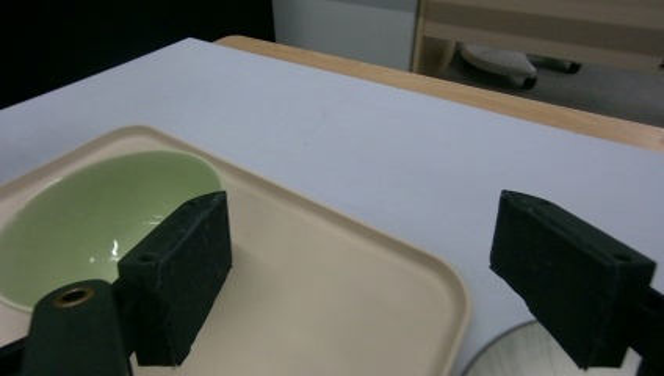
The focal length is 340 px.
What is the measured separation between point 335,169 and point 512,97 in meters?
0.281

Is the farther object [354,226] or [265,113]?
[265,113]

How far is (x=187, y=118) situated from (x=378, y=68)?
288 millimetres

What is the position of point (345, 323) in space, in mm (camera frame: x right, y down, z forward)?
(8, 80, 200)

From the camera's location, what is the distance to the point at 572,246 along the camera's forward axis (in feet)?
0.230

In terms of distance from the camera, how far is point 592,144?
32.6 cm

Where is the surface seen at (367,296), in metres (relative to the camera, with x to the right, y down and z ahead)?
(0.022, 0.068, 0.213)

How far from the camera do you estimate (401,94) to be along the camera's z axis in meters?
0.413

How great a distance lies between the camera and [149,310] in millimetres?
64

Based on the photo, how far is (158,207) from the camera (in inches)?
9.66

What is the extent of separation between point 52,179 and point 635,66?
58.60 inches

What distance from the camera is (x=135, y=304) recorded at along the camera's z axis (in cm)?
6.3

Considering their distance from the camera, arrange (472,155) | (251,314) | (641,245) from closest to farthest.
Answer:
(251,314), (641,245), (472,155)

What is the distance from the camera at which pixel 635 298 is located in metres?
0.063

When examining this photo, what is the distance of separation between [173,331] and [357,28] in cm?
151.6

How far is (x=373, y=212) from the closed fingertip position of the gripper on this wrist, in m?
0.159

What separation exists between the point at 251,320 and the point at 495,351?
5.26 inches

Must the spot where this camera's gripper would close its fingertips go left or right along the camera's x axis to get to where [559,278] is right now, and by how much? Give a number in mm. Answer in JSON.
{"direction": "right", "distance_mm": 41}

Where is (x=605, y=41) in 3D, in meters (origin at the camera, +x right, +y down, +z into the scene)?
(0.866, -0.462, 1.068)

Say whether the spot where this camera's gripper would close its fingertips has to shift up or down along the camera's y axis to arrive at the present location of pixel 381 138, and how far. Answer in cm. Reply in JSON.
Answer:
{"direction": "up", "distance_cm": 5.6}

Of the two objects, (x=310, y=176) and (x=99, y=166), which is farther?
(x=310, y=176)

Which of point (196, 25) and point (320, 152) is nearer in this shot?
point (320, 152)

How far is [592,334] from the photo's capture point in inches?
2.61

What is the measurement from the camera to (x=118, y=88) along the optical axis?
45.6 cm

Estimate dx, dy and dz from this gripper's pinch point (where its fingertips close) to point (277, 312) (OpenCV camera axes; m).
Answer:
(-0.041, 0.069, 0.094)

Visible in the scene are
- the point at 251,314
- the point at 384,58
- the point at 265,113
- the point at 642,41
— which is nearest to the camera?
the point at 251,314
